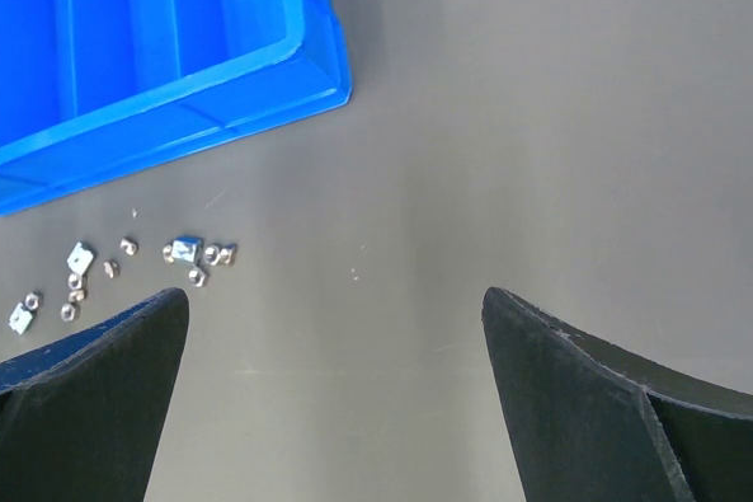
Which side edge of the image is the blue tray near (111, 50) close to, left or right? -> Left
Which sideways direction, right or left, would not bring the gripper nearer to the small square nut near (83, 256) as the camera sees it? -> Right
